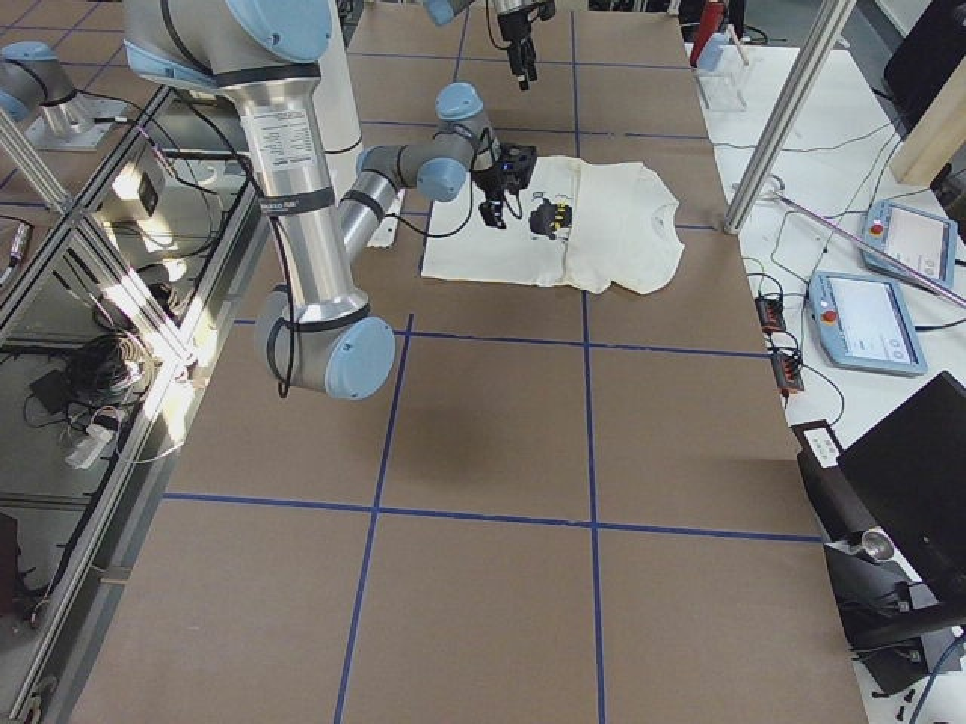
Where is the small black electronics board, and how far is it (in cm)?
(770, 309), 137.3 cm
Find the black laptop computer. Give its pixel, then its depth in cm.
(907, 474), 87.0 cm
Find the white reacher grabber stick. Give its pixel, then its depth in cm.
(773, 186), 170.9 cm
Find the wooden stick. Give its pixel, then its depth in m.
(729, 27), 1.938 m
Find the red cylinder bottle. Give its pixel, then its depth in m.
(711, 23), 1.972 m
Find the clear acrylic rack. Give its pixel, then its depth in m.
(722, 71), 1.917 m
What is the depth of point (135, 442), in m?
1.886
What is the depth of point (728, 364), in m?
1.206
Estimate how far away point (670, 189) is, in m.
1.540
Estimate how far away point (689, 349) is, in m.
1.230
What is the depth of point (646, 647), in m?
0.892
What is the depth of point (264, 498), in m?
1.030
